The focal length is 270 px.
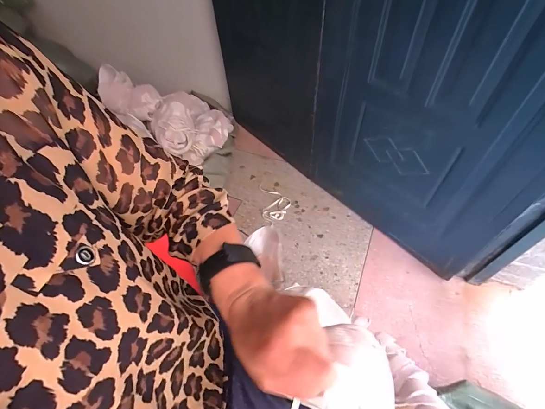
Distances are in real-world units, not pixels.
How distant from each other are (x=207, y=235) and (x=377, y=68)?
2.985 ft

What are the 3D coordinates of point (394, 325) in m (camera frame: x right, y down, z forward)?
(0.381, 0.378, 0.844)

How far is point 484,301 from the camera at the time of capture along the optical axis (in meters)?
0.879

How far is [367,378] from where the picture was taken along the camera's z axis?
230mm

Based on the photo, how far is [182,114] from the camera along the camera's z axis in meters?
1.164

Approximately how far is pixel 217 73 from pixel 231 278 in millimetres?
1401

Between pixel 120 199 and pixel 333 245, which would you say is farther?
pixel 333 245

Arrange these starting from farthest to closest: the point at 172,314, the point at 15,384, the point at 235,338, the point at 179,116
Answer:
the point at 179,116 > the point at 172,314 > the point at 235,338 > the point at 15,384

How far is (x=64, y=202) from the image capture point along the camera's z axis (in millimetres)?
173

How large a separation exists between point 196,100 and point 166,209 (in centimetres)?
126.1

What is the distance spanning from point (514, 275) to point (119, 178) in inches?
44.43

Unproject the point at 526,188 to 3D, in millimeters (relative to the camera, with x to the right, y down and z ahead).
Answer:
(562, -34, 595)

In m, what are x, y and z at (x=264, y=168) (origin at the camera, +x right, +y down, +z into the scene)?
(-0.038, -0.169, 1.269)

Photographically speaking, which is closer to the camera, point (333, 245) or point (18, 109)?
point (18, 109)

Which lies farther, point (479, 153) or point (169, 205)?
point (479, 153)

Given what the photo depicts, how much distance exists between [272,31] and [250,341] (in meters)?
0.932

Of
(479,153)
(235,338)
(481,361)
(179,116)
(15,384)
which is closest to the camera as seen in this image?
(15,384)

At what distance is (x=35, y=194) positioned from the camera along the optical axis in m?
0.158

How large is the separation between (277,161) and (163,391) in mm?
1131

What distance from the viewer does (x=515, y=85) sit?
516mm

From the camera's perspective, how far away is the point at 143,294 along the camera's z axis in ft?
0.719

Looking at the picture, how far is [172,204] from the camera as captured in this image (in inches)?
11.99

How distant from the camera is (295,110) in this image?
4.126ft
